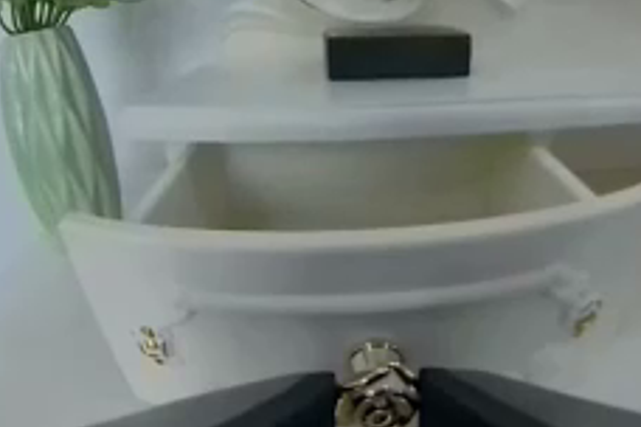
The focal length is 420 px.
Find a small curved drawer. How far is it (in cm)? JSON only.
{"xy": [366, 279], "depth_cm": 10.1}
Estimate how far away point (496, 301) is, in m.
0.107
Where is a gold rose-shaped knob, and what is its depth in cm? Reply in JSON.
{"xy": [378, 386], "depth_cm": 9.8}
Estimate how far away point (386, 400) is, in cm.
9.8
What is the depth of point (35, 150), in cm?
17.7
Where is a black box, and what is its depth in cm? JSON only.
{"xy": [395, 54], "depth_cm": 17.2}
